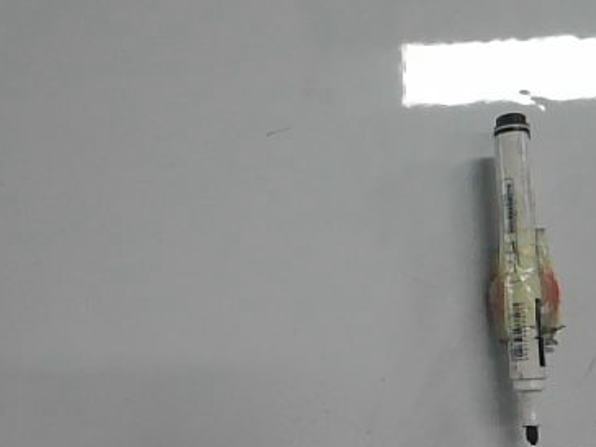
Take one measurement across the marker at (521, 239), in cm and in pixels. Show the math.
Real span ≈ 13.5 cm
Edge pixels: (516, 113), (531, 442)
Span in the image = √((531 - 516)² + (442 - 113)²) = 329 px
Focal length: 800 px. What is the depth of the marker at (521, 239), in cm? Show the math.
Depth = focal length × real span / span in the image = 800 × 13.5 / 329 = 32.8 cm
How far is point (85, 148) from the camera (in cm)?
35.6
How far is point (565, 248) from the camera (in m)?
0.357
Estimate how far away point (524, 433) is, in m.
0.342
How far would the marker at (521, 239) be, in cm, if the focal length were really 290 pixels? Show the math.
Depth = focal length × real span / span in the image = 290 × 13.5 / 329 = 11.9 cm
